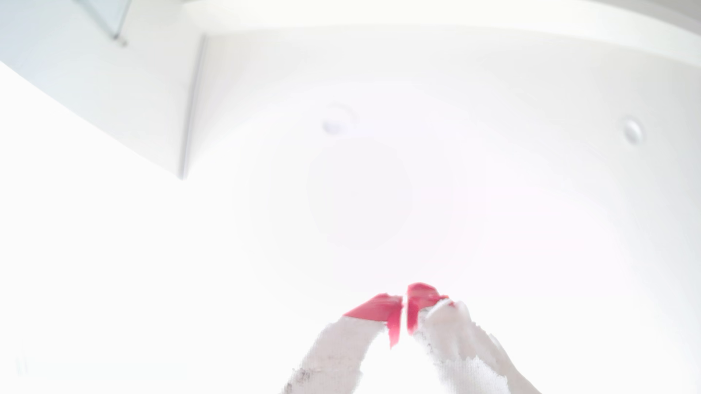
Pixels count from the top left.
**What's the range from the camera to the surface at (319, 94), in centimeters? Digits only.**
48.2

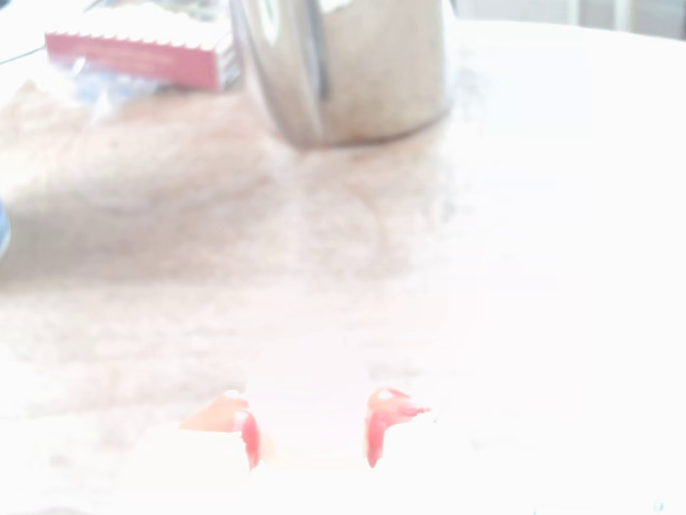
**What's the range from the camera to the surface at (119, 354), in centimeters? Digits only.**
22.1

